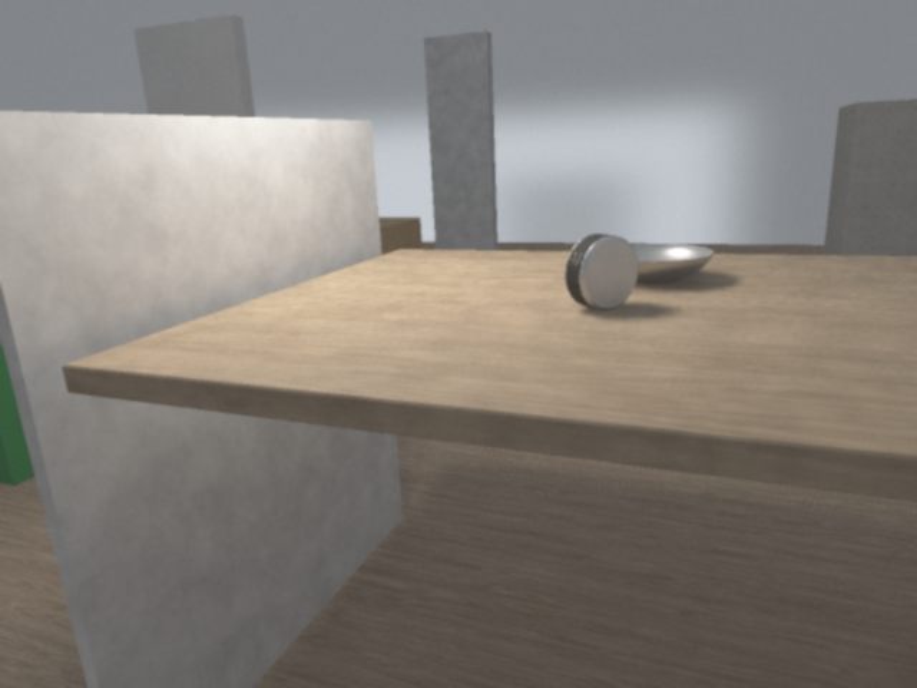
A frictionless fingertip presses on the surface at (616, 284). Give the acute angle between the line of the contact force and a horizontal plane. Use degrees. Approximately 0 degrees
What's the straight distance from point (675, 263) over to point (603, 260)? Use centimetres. Approximately 15 cm
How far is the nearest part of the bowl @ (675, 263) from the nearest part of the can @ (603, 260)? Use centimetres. Approximately 6 cm
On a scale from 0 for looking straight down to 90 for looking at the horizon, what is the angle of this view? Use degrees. Approximately 74 degrees
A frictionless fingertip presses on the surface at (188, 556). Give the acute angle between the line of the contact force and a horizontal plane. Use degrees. Approximately 0 degrees
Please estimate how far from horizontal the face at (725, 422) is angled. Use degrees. Approximately 0 degrees
